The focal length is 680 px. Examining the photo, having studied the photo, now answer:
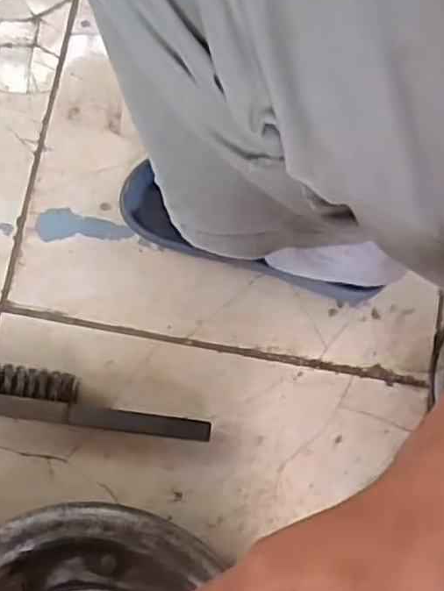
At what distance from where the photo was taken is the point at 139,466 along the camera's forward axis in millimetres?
589

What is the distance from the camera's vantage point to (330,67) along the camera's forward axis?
0.858ft

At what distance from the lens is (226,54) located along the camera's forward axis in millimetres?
254

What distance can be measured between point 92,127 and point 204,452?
332 millimetres

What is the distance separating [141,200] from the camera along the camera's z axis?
0.614 metres

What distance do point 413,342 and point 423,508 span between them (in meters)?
0.391

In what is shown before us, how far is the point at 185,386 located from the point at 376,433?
0.172 meters

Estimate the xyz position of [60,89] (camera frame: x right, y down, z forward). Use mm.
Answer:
(-161, -203, 676)

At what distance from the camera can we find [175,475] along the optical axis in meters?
0.592

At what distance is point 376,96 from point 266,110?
0.139 feet

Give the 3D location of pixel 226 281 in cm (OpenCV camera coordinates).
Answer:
(0.3, -1.2, 64.3)

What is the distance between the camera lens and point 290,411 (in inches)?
24.23

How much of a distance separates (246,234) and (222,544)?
270mm

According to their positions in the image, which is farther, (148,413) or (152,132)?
(148,413)

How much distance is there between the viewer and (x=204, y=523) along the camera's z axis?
58.5cm

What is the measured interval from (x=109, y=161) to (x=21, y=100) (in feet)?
0.336

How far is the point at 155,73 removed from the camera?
0.976ft

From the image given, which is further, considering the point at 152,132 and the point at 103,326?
the point at 103,326

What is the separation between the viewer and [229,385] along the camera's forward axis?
61.8cm

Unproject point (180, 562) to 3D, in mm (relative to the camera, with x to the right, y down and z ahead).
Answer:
(-34, 214, 531)

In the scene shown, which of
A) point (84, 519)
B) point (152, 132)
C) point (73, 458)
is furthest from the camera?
point (73, 458)

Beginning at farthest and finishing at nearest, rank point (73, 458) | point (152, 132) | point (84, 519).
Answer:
1. point (73, 458)
2. point (84, 519)
3. point (152, 132)

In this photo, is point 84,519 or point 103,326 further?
point 103,326
